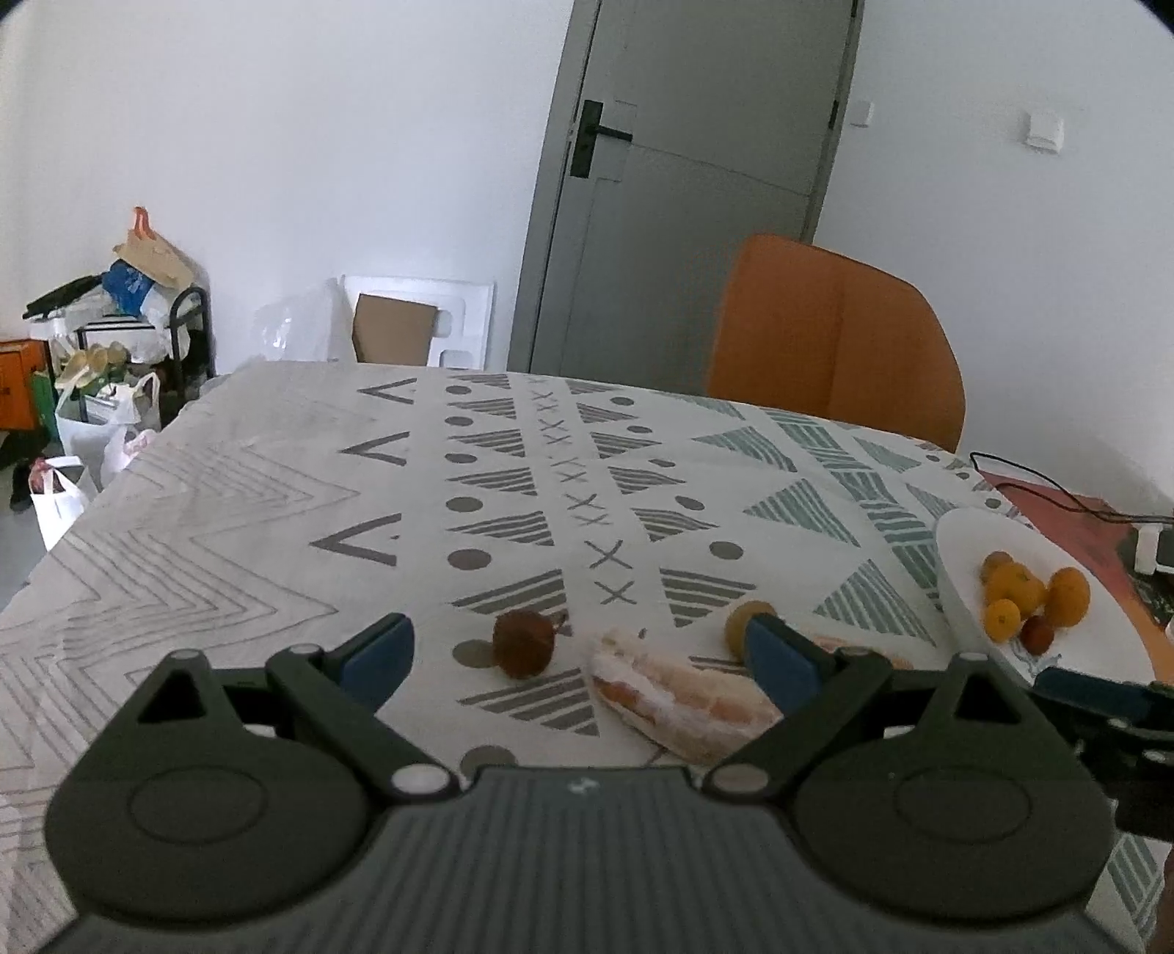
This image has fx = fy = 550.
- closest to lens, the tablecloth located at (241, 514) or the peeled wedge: the peeled wedge
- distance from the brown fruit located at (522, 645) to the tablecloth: 6 inches
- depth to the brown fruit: 7 inches
